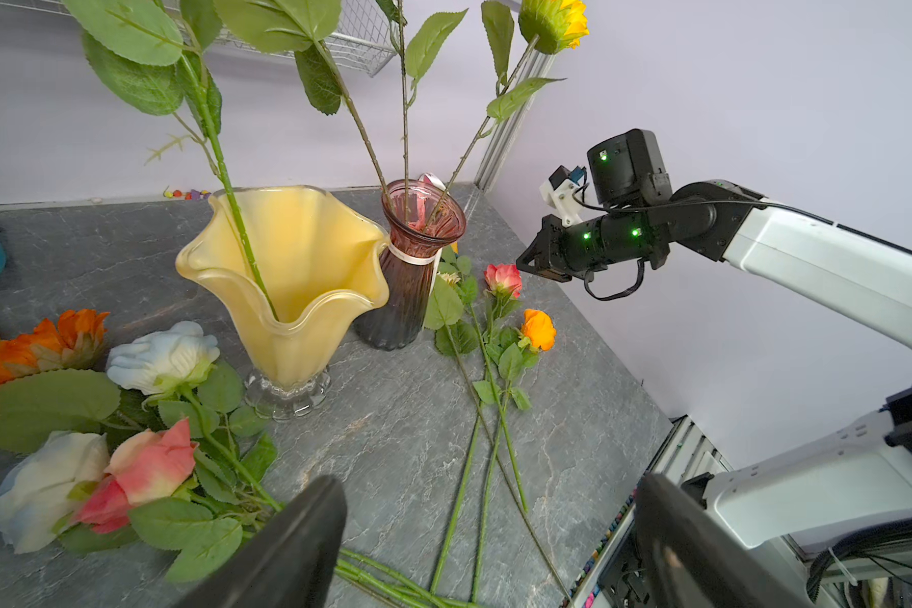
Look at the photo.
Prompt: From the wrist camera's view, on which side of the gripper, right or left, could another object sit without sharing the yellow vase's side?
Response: right

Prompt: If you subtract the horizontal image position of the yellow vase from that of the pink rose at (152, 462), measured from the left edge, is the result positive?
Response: no

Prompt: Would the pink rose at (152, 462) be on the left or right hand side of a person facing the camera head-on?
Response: right

